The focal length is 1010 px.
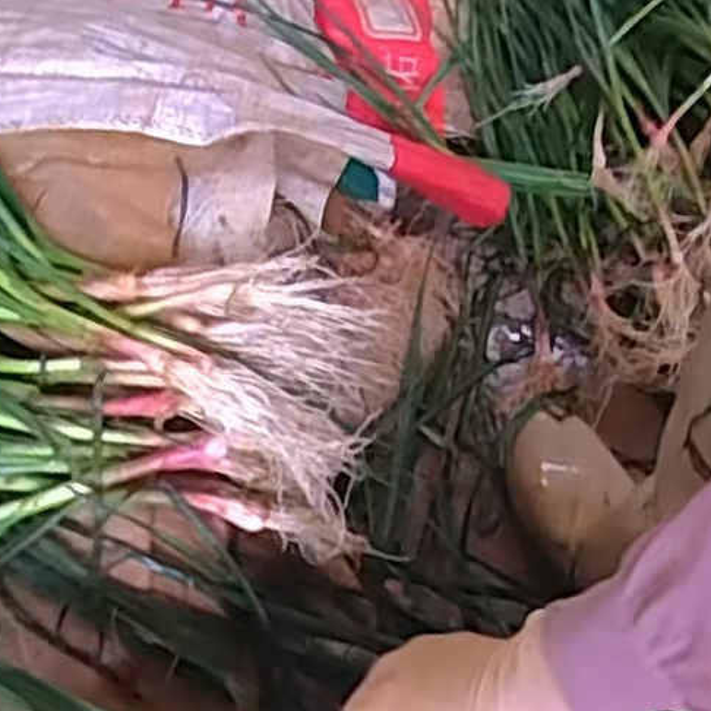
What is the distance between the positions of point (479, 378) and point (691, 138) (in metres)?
0.282

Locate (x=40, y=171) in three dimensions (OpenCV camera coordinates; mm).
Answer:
(-214, -124, 668)

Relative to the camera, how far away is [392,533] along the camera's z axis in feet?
2.590

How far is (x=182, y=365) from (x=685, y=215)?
19.34 inches

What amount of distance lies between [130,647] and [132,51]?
0.408 m

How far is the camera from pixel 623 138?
879 mm

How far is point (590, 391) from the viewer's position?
34.19 inches

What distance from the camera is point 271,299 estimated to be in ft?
1.929

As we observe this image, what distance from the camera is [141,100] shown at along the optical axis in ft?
2.185

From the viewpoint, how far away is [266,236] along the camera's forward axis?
0.673 meters

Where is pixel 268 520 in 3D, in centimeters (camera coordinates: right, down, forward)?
(-5.1, 9.5, 60.2)

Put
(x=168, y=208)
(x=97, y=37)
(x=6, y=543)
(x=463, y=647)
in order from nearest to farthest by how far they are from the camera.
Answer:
(x=463, y=647), (x=6, y=543), (x=168, y=208), (x=97, y=37)

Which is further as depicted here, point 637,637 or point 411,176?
point 411,176

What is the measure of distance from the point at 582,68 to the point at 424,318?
0.290m

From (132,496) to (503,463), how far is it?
334mm

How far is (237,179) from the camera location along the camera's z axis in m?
0.683

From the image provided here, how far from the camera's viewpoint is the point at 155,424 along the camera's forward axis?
57.9 cm

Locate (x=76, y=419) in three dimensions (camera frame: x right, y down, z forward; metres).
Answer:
(-0.157, 0.035, 0.572)

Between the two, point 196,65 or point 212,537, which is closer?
point 212,537

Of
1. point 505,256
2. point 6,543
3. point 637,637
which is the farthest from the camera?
point 505,256

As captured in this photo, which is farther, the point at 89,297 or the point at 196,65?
the point at 196,65

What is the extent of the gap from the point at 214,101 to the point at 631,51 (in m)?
0.454

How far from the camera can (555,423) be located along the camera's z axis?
0.787m
